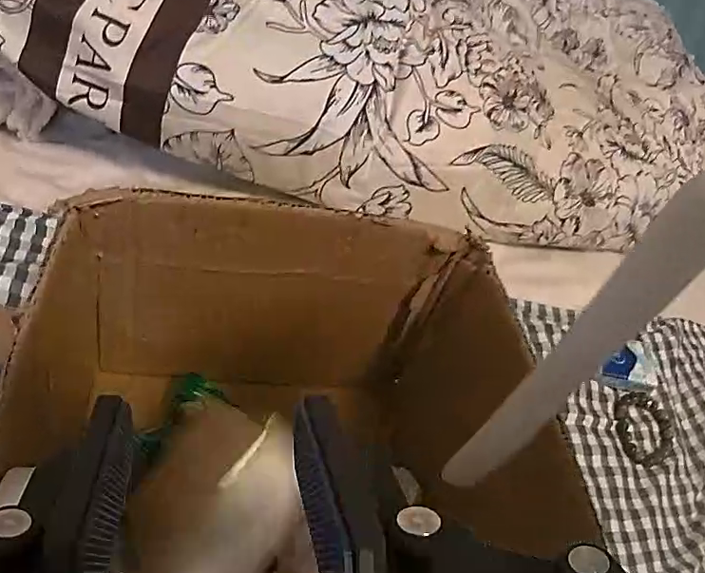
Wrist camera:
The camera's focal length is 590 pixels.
Determine whether the floral duvet at [423, 68] is positioned farther from the camera than the cardboard box at [280, 296]. Yes or no? Answer: yes
depth from camera for point [498, 121]
Give it in meters. Answer: 0.551 metres
Of point [114, 169] and point [29, 317], which has the smaller depth? Answer: point [29, 317]
What's the camera depth reading for point [319, 480] in meters? Answer: 0.099 metres
